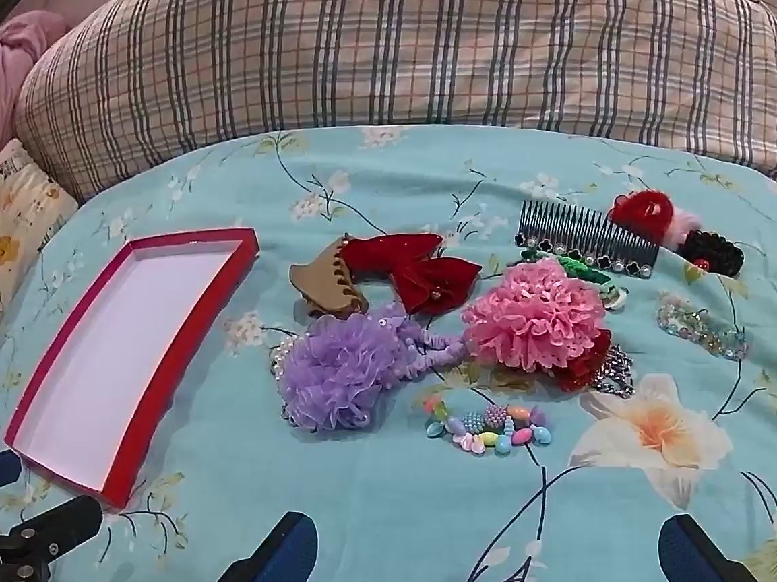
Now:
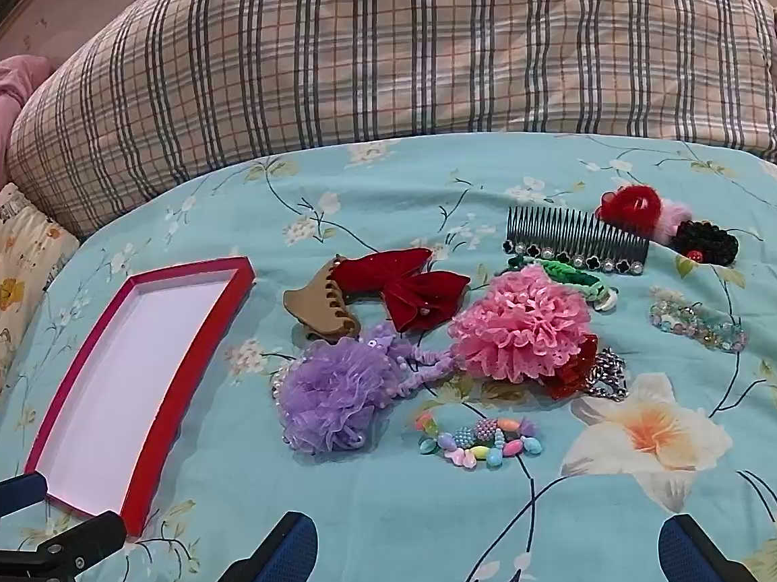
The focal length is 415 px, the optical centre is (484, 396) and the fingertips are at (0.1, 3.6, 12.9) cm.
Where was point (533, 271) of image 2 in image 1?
[549, 263]
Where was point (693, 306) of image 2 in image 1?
[699, 312]
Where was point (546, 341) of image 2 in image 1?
[563, 332]
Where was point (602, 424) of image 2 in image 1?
[610, 418]
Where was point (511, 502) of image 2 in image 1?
[521, 489]
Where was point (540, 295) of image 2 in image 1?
[557, 287]
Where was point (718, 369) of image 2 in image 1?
[720, 375]
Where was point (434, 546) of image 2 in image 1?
[440, 530]
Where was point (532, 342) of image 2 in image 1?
[550, 332]
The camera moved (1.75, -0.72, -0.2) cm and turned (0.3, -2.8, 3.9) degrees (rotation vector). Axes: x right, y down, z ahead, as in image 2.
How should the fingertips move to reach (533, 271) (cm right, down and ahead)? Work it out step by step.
Match in image 1: (549, 263)
Lens distortion: small
Corrected for the turn = (549, 263) rotated by (-0.3, 2.8, -3.9) degrees = (561, 259)
Disparity in x = 561 − 533 = 28 px
Pixels from centre = 561 − 484 = 77 px
Depth = (focal length × move right − pixels from centre × move ahead) ÷ disparity = (415 × 1.75 − 77 × (-0.2)) ÷ 28 = (726.25 − (-15.4)) ÷ 28 = 741.65 ÷ 28 = 26.5 cm
Right of the camera ≈ 3.2 cm
Down from the camera ≈ -8.3 cm
From the fingertips = (right, down, depth) − fingertips = (3.2, -8.3, 26.5) − (0.1, 3.6, 12.9) = (3.1, -11.9, 13.6) cm
Would closing now pinch that exact spot? no
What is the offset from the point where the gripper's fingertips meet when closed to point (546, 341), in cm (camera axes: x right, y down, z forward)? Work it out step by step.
Match in image 1: (563, 332)
Lens distortion: small
Corrected for the turn = (563, 332) rotated by (-0.3, 2.8, -3.9) degrees = (580, 328)
Disparity in x = 580 − 546 = 34 px
Pixels from centre = 580 − 484 = 96 px
Depth = (focal length × move right − pixels from centre × move ahead) ÷ disparity = (415 × 1.75 − 96 × (-0.2)) ÷ 34 = (726.25 − (-19.2)) ÷ 34 = 745.45 ÷ 34 = 21.9 cm
Right of the camera = (x − centre x) × depth ÷ focal length = (546 − 484) × 21.9 ÷ 415 = 3.3 cm
Down from the camera = (y − centre y) × depth ÷ focal length = (341 − 396) × 21.9 ÷ 415 = -2.9 cm
From the fingertips = (right, down, depth) − fingertips = (3.3, -2.9, 21.9) − (0.1, 3.6, 12.9) = (3.2, -6.5, 9.0) cm
Would closing now pinch that exact spot? no
